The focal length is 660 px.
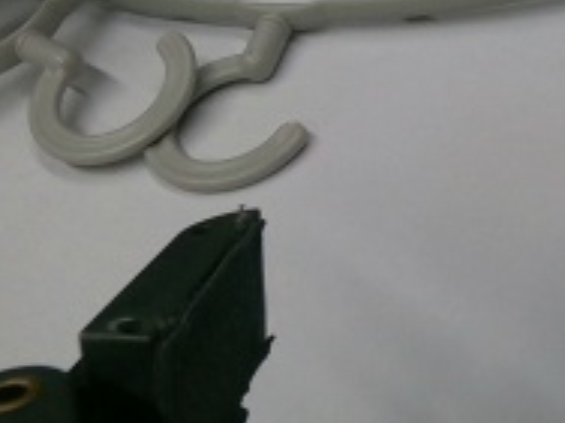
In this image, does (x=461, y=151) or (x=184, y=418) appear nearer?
(x=184, y=418)

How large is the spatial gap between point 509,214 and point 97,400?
0.14 meters

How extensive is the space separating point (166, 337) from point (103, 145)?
0.19 m

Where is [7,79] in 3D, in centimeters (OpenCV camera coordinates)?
(-11.4, -5.7, 30.6)

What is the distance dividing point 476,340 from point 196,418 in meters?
0.11

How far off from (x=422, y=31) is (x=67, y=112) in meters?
0.14

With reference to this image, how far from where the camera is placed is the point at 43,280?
0.735 feet

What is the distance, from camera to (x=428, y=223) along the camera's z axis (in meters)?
0.19

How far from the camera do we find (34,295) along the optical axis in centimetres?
22.1

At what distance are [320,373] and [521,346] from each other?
5.3 centimetres

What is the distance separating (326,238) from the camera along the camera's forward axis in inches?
7.95

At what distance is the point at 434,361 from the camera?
16.6cm

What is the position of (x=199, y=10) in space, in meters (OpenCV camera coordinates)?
(-0.033, -0.086, 0.291)

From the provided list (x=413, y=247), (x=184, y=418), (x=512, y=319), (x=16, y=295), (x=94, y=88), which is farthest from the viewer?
(x=94, y=88)

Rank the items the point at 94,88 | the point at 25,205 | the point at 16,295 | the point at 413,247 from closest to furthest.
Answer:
the point at 413,247 < the point at 16,295 < the point at 25,205 < the point at 94,88

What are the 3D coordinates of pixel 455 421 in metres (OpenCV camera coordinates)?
(0.042, 0.051, 0.154)

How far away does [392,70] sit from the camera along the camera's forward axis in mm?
245

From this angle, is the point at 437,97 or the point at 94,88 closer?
the point at 437,97

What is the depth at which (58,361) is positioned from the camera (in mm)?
202

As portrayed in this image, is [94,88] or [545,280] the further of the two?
[94,88]

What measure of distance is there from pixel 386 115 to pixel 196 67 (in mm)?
81

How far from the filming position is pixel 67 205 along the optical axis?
0.800 ft

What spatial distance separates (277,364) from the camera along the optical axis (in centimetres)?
17.9
